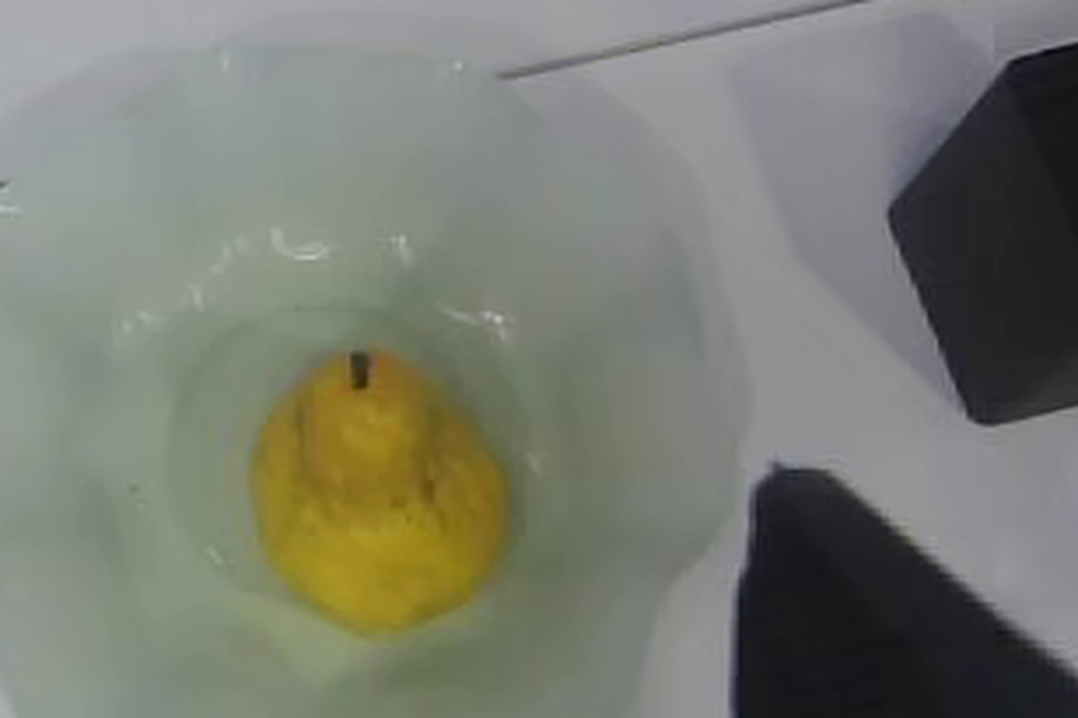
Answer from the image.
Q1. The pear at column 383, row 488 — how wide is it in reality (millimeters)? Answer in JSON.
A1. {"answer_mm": 72}

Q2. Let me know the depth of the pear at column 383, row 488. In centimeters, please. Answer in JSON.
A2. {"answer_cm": 43.7}

